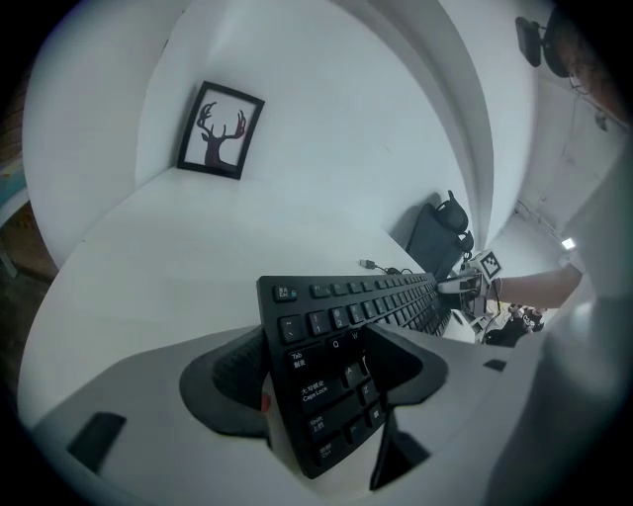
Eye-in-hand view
Can you tell if the surface at <410, 221> is more than 30 centimetres away from the camera? (yes/no)
Answer:
yes
Can you tell if the surface at <324, 150> is more than 20 centimetres away from the camera? (yes/no)
Answer:
yes
Can you tell if the surface at <259, 228> is more than 10 centimetres away from the camera? (yes/no)
Answer:
yes
Can you tell if the black chair located at <442, 236> is more than 40 centimetres away from the camera? (yes/no)
Answer:
yes
Can you tell if the surface at <287, 223> is more than 20 centimetres away from the camera? (yes/no)
Answer:
yes
Can you tell if the surface at <352, 126> is more than 20 centimetres away from the camera? (yes/no)
Answer:
yes
Less than 10 centimetres between the lens and the surface at <230, 156>? (yes/no)
Answer:
no
Estimate how far from the lens the surface at <287, 290> is.
Answer:
That's 10.2 centimetres.
